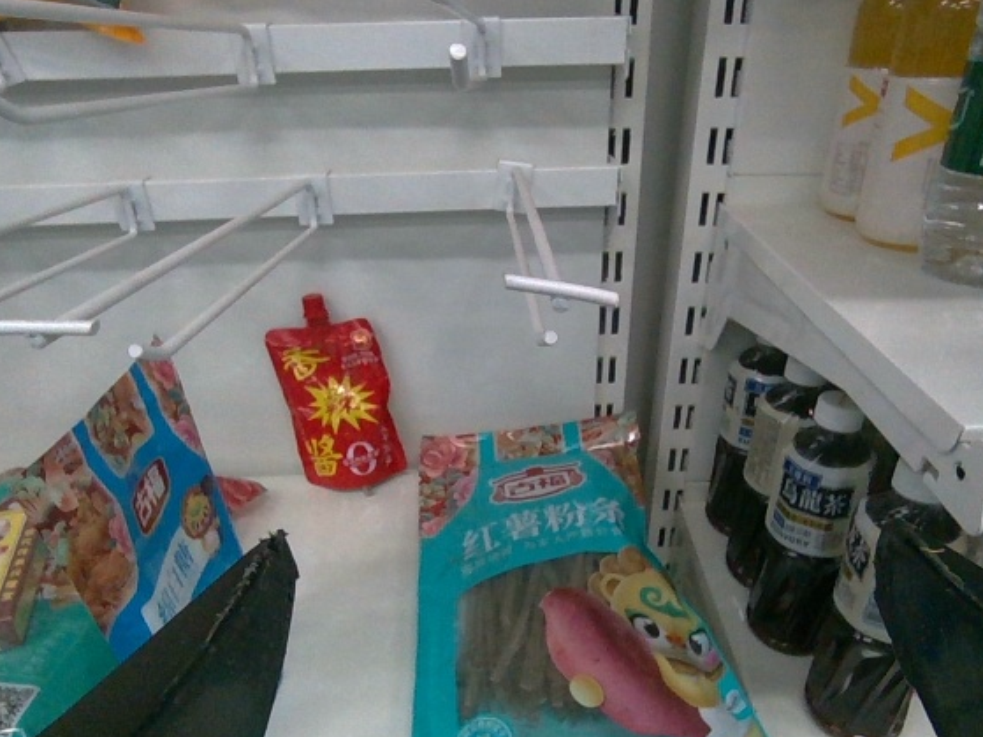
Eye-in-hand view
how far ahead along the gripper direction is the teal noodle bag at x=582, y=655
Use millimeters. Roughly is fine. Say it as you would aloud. Two hundred nine millimetres
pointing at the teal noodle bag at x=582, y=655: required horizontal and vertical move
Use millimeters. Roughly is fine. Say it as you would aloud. Right thirty-two millimetres and down two hundred sixty-nine millimetres
